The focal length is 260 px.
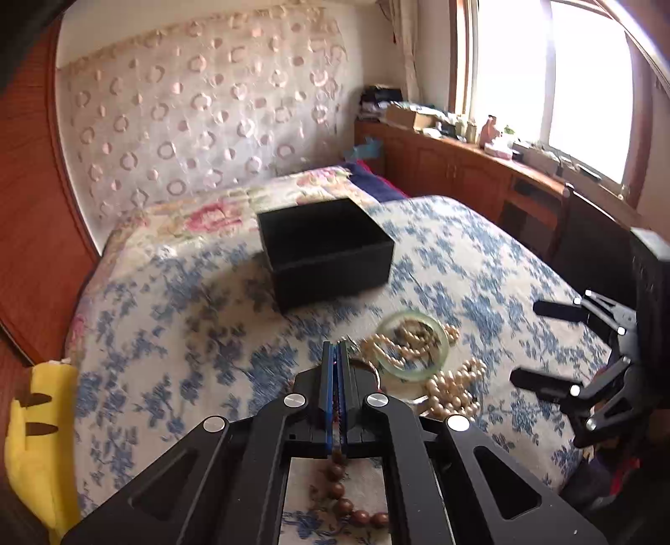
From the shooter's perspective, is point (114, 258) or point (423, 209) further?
point (114, 258)

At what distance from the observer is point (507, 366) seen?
0.205m

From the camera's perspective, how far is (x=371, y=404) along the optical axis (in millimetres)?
75

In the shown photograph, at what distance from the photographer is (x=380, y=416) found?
7.1cm

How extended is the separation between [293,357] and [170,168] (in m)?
2.033

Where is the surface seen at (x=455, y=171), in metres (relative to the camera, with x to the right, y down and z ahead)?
(0.733, -0.691, 1.331)

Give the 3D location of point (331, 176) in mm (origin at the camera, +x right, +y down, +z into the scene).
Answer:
(-18, -613, 1362)

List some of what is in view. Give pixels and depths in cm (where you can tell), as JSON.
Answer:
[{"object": "yellow cushion", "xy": [37, 419]}, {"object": "wooden cabinet", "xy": [460, 176], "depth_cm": 131.0}]

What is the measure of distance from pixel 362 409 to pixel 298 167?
7.367 feet

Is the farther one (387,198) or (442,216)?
(387,198)

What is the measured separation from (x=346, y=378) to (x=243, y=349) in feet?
0.543

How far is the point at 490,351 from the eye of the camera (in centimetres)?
22.1

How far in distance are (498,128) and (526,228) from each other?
2.239 ft

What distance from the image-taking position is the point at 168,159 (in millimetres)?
1485

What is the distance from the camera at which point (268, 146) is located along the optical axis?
5.989 ft

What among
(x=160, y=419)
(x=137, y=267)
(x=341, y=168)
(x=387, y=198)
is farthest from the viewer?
(x=341, y=168)

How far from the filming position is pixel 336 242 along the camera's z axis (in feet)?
1.145

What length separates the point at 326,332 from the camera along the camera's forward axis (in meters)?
0.245
